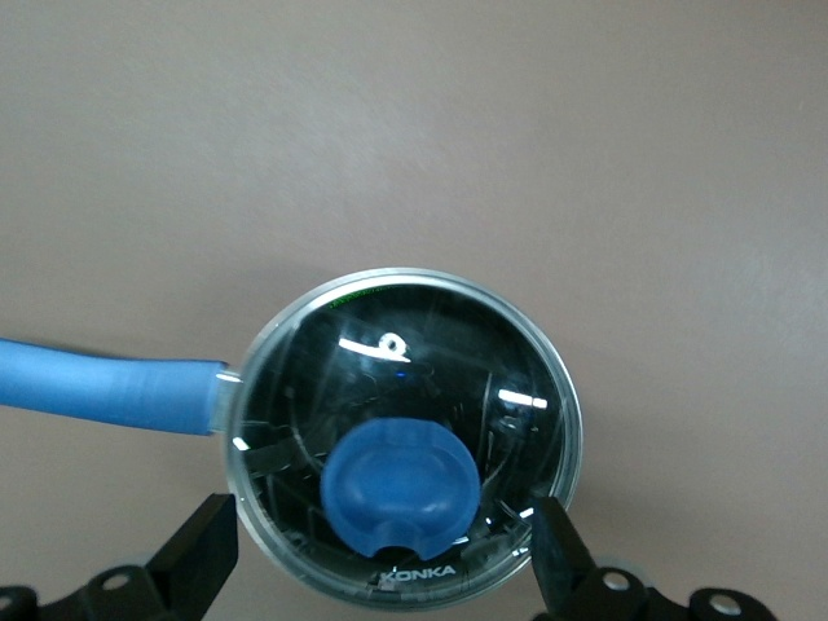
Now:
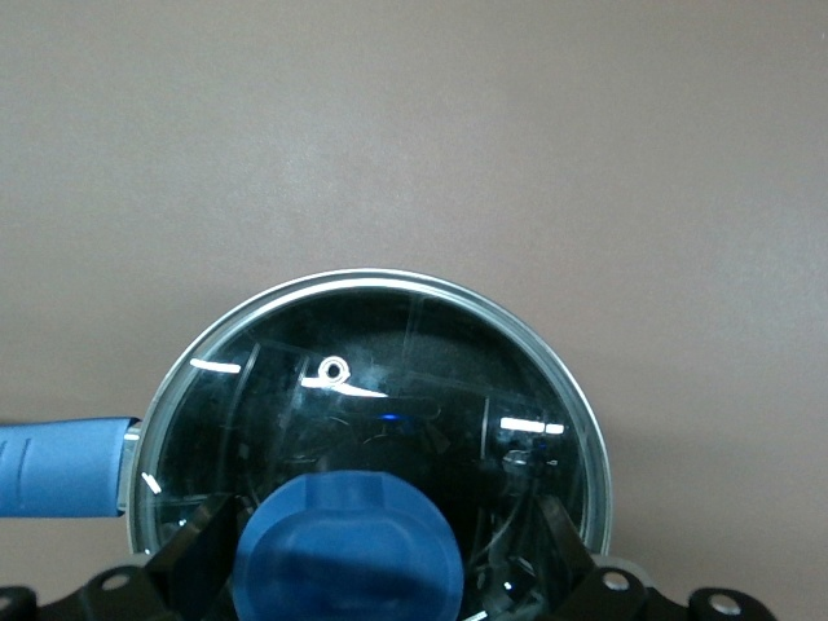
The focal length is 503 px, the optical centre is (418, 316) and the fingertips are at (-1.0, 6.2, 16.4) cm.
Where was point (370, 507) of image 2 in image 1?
[421, 445]
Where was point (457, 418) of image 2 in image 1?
[467, 387]
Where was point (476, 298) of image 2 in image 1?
[503, 299]
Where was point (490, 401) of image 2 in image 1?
[493, 376]
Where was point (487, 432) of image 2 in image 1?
[487, 400]
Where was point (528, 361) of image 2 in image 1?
[532, 351]
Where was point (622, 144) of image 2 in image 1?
[625, 175]
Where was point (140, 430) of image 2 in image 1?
[238, 374]
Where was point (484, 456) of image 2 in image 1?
[484, 418]
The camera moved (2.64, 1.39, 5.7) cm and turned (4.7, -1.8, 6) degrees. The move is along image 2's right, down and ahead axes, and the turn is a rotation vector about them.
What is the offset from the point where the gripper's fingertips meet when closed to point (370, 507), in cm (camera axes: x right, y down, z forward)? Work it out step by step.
Match in image 1: (421, 445)
Lens distortion: small
Corrected for the turn = (421, 445) rotated by (-4.7, 1.8, -6) degrees = (453, 488)
Disparity in x = 453 − 370 = 83 px
Pixels from centre = 453 − 418 = 35 px
Depth = (focal length × move right − pixels from centre × move ahead) ÷ disparity = (503 × 2.64 − 35 × 5.7) ÷ 83 = (1327.92 − 199.5) ÷ 83 = 1128.42 ÷ 83 = 13.6 cm
Right of the camera = (x − centre x) × depth ÷ focal length = (370 − 418) × 13.6 ÷ 503 = -1.3 cm
Down from the camera = (y − centre y) × depth ÷ focal length = (507 − 316) × 13.6 ÷ 503 = 5.2 cm
From the fingertips = (right, down, depth) − fingertips = (-1.3, 5.2, 13.6) − (-1.0, 6.2, 16.4) = (-0.3, -1.0, -2.8) cm
Between the fingers? maybe
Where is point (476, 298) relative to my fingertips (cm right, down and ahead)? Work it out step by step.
Match in image 1: (503, 299)
Lens distortion: small
Corrected for the turn = (503, 299) rotated by (-4.7, 1.8, -6) degrees = (519, 331)
Disparity in x = 519 − 476 = 43 px
Pixels from centre = 519 − 418 = 101 px
Depth = (focal length × move right − pixels from centre × move ahead) ÷ disparity = (503 × 2.64 − 101 × 5.7) ÷ 43 = (1327.92 − 575.7) ÷ 43 = 752.22 ÷ 43 = 17.5 cm
Right of the camera = (x − centre x) × depth ÷ focal length = (476 − 418) × 17.5 ÷ 503 = 2.0 cm
Down from the camera = (y − centre y) × depth ÷ focal length = (298 − 316) × 17.5 ÷ 503 = -0.6 cm
From the fingertips = (right, down, depth) − fingertips = (2.0, -0.6, 17.5) − (-1.0, 6.2, 16.4) = (3.0, -6.8, 1.1) cm
Between the fingers? no
